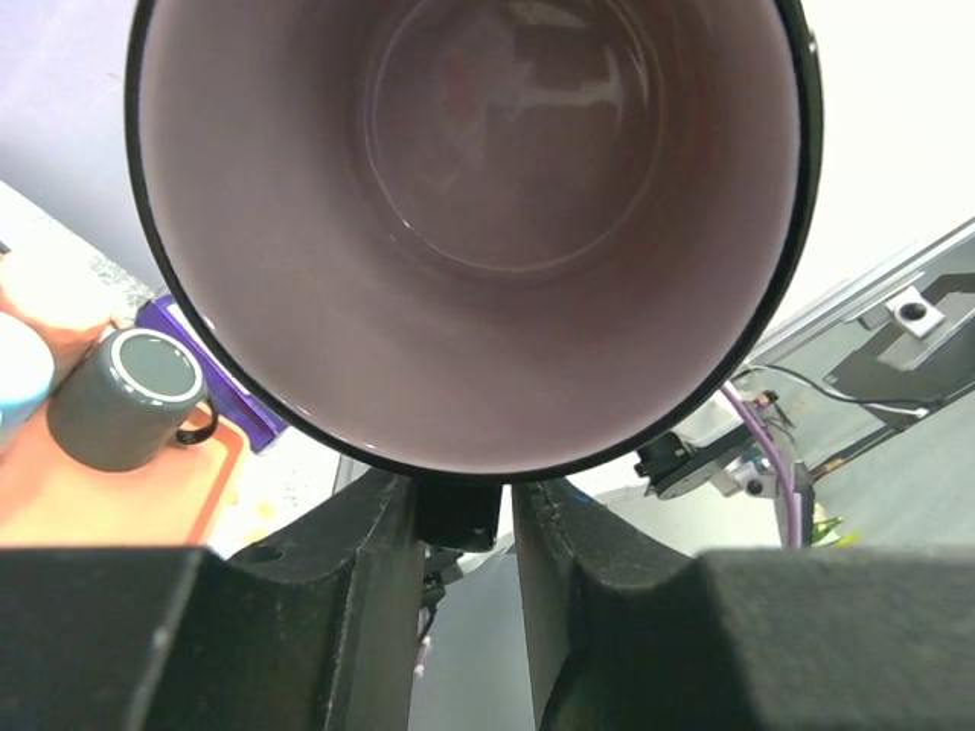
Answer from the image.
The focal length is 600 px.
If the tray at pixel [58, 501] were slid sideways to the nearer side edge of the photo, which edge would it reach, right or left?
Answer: left
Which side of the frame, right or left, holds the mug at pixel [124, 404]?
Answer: left
